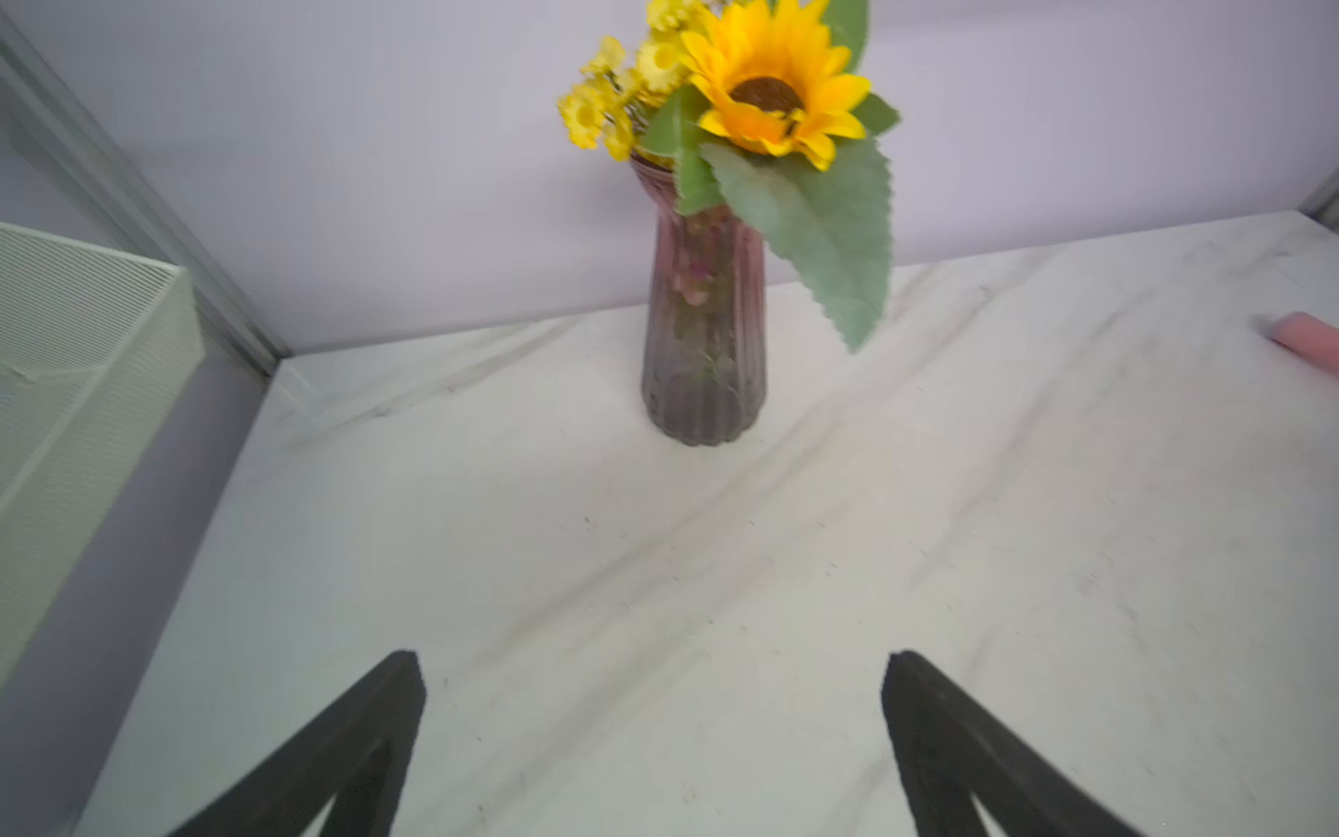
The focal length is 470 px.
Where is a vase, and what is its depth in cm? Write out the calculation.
Pixel: (704, 361)
Edge pixels: (650, 301), (764, 296)
Apparent size = √((764 - 650)² + (301 - 296)²) = 114 px
Actual size ≈ 7.5 cm
Depth = focal length · actual size / apparent size = 470 · 7.5 / 114 = 30.9 cm
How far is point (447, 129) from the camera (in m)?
0.382
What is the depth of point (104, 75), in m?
0.326
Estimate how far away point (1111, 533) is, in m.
0.326
